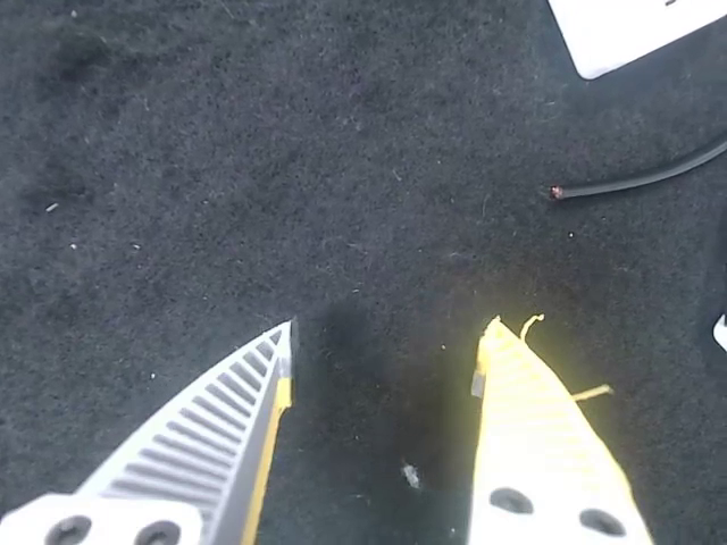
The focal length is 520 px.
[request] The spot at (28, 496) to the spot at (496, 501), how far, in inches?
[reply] 4.9 in
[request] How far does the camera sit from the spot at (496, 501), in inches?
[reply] 3.0 in
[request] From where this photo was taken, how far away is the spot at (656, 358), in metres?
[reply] 0.152 m
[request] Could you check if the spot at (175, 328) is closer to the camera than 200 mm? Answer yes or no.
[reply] yes
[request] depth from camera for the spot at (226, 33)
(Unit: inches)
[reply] 5.2 in
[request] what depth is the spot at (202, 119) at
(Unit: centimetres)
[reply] 13.3 cm
